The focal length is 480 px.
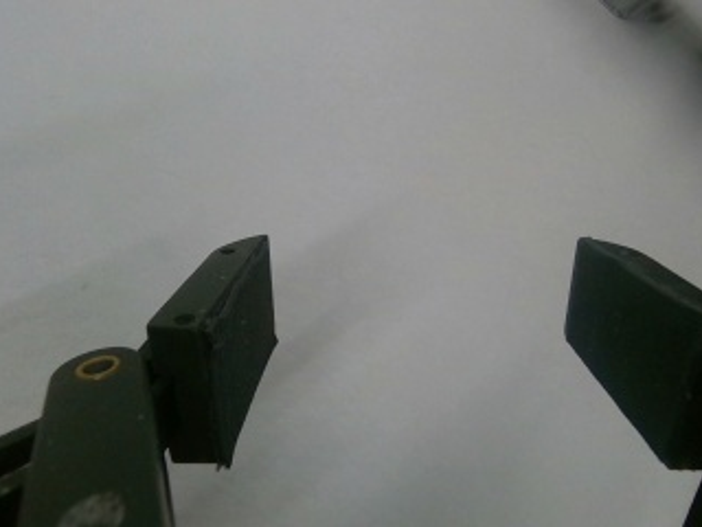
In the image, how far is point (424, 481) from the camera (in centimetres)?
14.2

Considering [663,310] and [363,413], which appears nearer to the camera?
[663,310]

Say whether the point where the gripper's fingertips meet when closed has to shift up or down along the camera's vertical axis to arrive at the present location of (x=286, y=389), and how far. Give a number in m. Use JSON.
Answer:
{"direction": "down", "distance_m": 0.035}

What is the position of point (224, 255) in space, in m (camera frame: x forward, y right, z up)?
(0.092, -0.024, 0.001)

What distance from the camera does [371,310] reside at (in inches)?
6.32

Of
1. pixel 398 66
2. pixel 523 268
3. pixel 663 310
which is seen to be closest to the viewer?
pixel 663 310

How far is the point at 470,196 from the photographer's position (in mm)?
197

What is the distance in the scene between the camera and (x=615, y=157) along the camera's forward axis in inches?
9.53

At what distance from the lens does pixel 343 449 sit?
0.139m

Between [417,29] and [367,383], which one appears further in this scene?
[417,29]

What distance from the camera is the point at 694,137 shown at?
27.7 centimetres

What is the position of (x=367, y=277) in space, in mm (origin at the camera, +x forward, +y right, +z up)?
(165, 6, -5)

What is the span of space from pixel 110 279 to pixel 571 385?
0.160 m

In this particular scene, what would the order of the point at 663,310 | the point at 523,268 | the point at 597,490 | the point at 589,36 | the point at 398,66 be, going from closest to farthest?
the point at 663,310
the point at 597,490
the point at 523,268
the point at 398,66
the point at 589,36

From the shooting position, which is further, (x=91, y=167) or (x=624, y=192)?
(x=624, y=192)

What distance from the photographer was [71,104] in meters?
0.157

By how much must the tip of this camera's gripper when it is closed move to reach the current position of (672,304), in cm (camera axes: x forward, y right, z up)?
(-3.9, 3.5, -0.4)

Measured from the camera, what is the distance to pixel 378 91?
205 millimetres

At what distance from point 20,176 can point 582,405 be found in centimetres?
20.0

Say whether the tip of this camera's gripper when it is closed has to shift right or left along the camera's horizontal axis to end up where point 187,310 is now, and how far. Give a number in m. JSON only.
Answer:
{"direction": "left", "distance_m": 0.039}

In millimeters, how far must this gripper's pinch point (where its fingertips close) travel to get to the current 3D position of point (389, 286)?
56

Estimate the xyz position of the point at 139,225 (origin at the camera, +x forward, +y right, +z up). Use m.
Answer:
(0.148, -0.064, 0.012)

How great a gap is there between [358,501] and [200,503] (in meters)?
0.042

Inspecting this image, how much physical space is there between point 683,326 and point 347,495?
0.099m

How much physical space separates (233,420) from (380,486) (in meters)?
0.075

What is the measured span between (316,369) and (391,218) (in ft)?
0.212

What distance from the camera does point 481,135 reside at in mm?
215
